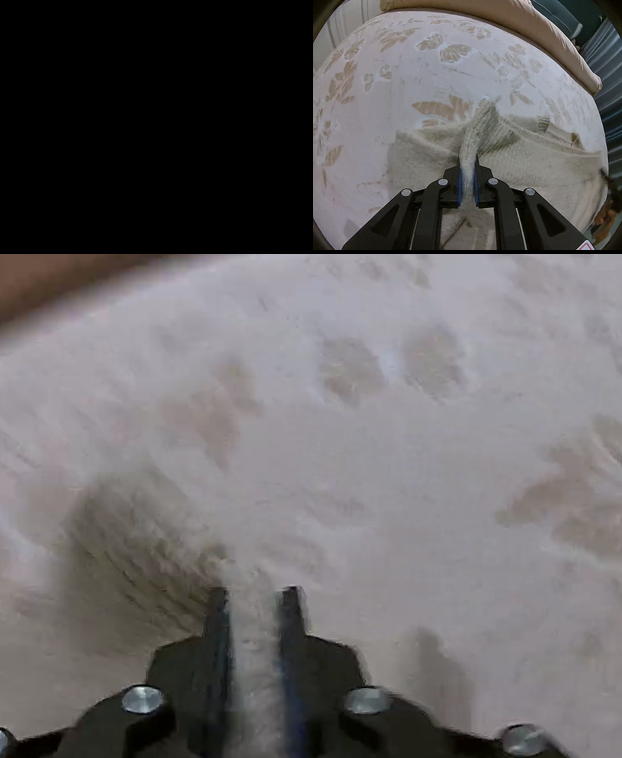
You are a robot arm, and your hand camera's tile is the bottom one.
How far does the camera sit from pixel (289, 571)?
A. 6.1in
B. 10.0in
B
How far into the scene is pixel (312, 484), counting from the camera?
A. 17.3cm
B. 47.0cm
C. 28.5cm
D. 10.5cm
C
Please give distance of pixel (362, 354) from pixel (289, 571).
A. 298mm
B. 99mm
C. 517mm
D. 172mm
D
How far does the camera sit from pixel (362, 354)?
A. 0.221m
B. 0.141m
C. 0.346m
C
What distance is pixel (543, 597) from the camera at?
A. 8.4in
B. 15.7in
A
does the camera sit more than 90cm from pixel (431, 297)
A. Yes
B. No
B
